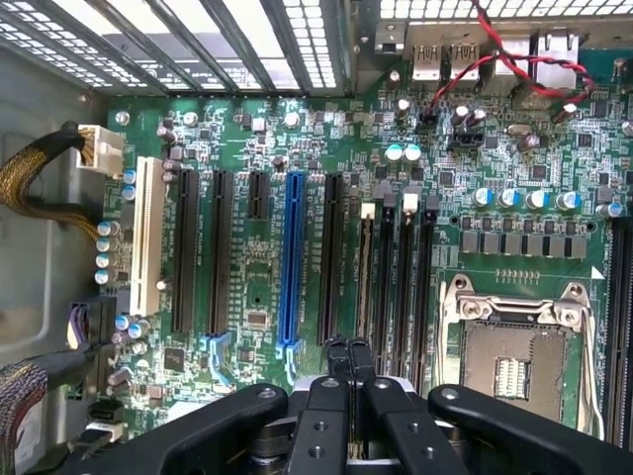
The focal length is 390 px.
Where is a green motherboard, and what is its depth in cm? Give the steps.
Pixel: (418, 242)
Endpoints: (160, 245), (610, 243)
Span in the image = sqrt((610 - 160)**2 + (245 - 243)**2) = 450 px
Physical span ~ 23.7 cm
Distance = focal length * physical span / span in the image = 390 * 23.7 / 450 = 20.5 cm
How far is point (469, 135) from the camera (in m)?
0.192
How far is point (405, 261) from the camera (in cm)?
20.0
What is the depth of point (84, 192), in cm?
22.0
